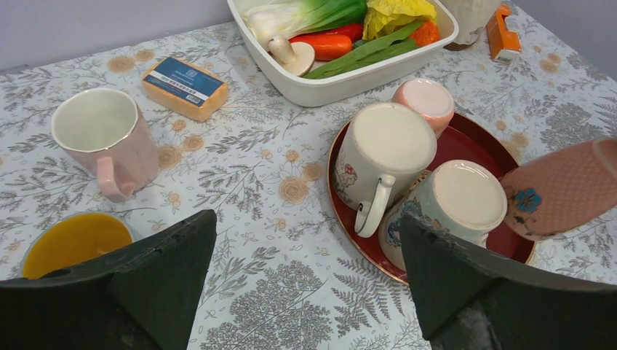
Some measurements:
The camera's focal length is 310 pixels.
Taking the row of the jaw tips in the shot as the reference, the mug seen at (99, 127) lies above it.
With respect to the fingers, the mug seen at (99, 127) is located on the left.
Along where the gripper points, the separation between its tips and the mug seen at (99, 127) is 18.4 cm.
